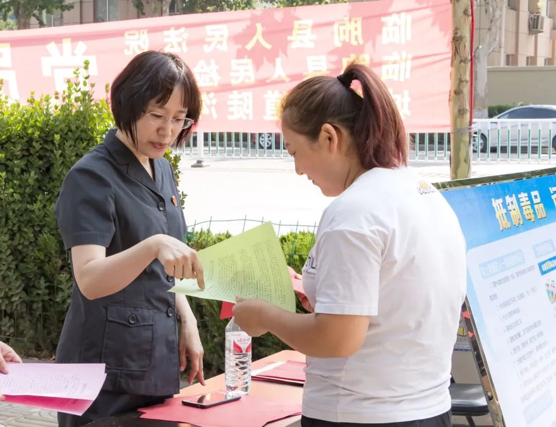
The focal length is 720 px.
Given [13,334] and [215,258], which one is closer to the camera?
[215,258]

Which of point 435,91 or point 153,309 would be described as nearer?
point 153,309

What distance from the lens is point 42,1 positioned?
82.9 ft

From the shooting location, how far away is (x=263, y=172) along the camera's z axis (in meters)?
15.5

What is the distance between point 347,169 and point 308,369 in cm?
40

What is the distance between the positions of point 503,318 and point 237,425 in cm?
71

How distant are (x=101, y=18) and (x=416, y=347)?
3046cm

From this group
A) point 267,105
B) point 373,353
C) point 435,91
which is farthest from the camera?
point 267,105

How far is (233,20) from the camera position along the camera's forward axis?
4.47 metres

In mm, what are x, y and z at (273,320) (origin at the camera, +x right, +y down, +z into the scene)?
(-8, 207, 1402)

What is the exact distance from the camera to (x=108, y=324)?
1824 millimetres

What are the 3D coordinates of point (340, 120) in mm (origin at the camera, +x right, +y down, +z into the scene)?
(120, -178, 1392)

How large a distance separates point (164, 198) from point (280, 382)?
0.68 meters

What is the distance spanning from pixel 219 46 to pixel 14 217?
167 centimetres

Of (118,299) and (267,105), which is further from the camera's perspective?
(267,105)

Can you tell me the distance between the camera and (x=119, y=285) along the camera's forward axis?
66.9 inches

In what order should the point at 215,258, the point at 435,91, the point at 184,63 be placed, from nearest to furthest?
the point at 215,258 < the point at 184,63 < the point at 435,91

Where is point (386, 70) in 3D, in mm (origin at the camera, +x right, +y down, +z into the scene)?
(567, -748, 3779)

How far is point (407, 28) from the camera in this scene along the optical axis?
3.63 metres

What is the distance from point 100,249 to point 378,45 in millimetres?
2475

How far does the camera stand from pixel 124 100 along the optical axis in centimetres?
187

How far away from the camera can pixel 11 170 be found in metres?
4.50

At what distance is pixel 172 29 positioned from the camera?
4.67 meters
